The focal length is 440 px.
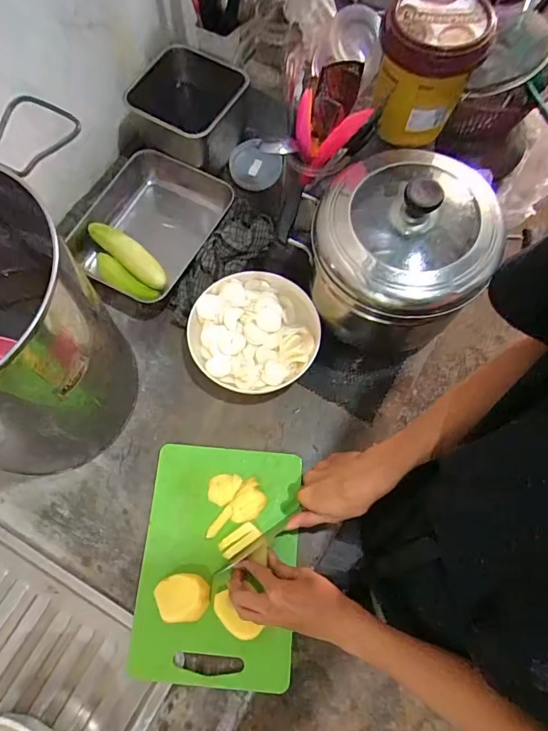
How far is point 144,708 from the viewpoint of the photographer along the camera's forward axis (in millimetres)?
474

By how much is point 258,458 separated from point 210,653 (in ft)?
0.833

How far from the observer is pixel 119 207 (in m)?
0.738

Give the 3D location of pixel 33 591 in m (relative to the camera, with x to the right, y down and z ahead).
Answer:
(-0.315, 0.296, 0.521)

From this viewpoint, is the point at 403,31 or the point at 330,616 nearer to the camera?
the point at 330,616

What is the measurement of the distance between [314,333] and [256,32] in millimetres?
446

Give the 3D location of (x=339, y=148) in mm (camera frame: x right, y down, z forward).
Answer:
(83, -276, 614)

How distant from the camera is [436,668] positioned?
395 mm

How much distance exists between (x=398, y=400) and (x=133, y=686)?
0.515 metres

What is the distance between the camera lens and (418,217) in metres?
0.537

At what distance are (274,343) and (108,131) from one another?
0.425 meters

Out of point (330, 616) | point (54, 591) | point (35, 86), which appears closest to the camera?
point (330, 616)

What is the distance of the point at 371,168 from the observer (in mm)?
587

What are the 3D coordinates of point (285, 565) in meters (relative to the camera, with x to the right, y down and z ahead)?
(0.015, 0.258, 0.532)

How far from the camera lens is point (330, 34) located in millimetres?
647

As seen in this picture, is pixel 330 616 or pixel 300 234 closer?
pixel 330 616

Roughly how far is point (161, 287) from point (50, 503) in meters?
0.356

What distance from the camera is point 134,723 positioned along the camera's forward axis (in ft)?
1.535

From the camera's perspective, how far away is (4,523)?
1.815ft

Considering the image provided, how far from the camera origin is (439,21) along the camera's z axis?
0.566 metres

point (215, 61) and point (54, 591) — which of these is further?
point (215, 61)

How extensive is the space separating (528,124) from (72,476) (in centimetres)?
87.9

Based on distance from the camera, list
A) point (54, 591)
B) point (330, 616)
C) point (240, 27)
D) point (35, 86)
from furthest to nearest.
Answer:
point (240, 27) > point (35, 86) > point (54, 591) > point (330, 616)
